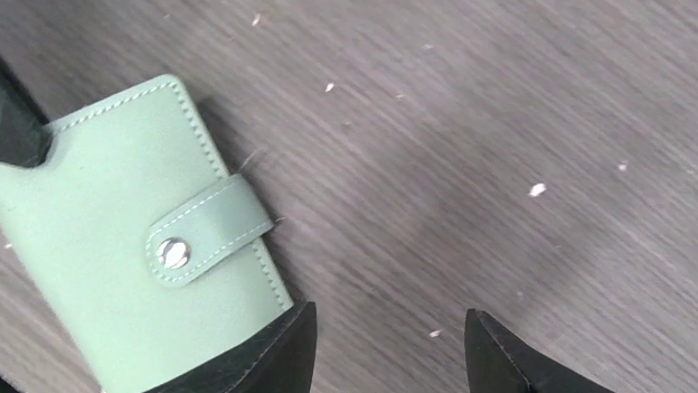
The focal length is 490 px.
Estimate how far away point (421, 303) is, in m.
0.176
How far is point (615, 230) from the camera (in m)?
0.166
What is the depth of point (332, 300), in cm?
17.8
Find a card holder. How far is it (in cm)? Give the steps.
Position in the image: (133, 225)
Edge pixels: (41, 291), (238, 174)
Span in the image = √((238 - 41)² + (291 - 174)²) = 229 px
Physical span ≈ 8.0 cm
Distance = focal length × physical span / span in the image = 490 × 8.0 / 229 = 17.1 cm
